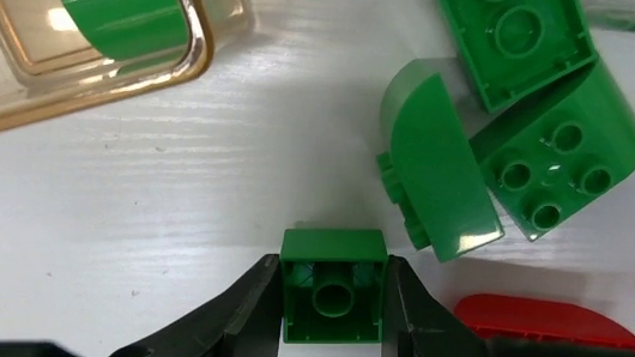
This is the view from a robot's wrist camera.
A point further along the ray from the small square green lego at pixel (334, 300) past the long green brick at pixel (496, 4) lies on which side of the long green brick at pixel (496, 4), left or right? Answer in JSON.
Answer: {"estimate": "right"}
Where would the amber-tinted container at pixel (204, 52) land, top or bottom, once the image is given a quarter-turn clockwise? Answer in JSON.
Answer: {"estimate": "top"}
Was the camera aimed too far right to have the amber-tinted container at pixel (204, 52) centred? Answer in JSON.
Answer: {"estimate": "yes"}
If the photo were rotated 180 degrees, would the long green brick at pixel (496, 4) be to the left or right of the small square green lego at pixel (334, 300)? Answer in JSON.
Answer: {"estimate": "left"}
